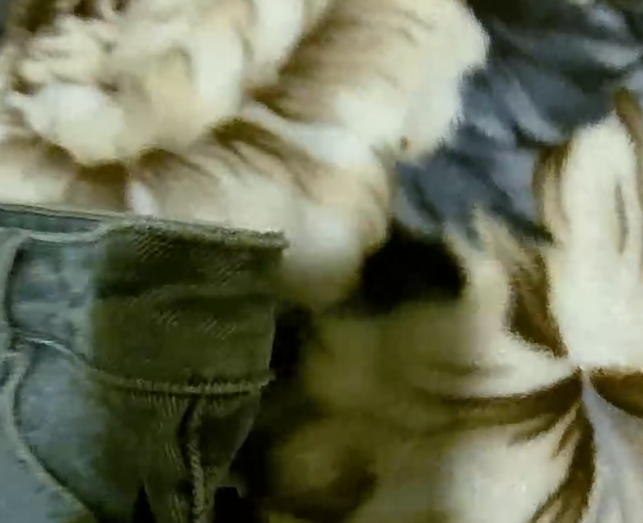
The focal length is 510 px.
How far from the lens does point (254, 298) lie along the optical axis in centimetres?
10.5

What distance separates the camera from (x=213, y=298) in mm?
103

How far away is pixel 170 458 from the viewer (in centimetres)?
9.6

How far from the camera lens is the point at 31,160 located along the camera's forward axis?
0.486ft

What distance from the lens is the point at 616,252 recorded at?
3.83 inches

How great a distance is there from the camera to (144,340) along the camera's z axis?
9.8 centimetres
